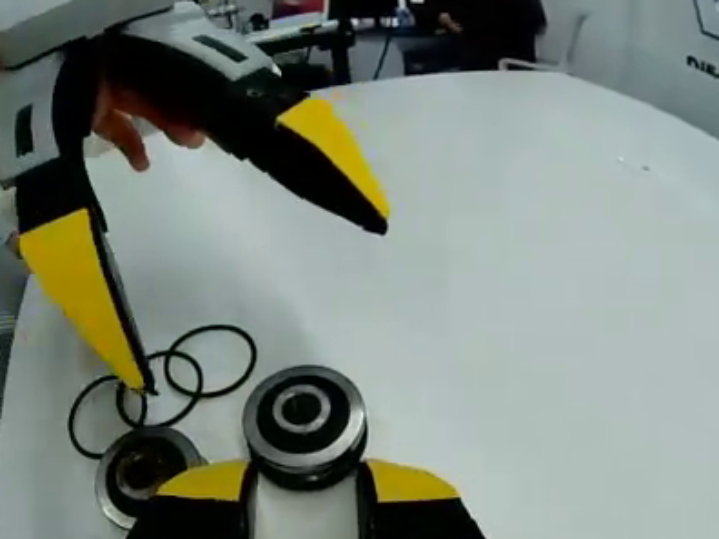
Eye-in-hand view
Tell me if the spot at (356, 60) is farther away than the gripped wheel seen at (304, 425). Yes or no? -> yes
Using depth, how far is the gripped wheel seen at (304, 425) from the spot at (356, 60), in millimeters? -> 2017 mm
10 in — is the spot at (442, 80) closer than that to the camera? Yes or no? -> no
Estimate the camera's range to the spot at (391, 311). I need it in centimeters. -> 18.3 cm
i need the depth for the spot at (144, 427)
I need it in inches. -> 4.5 in
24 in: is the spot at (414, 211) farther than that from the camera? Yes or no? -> no
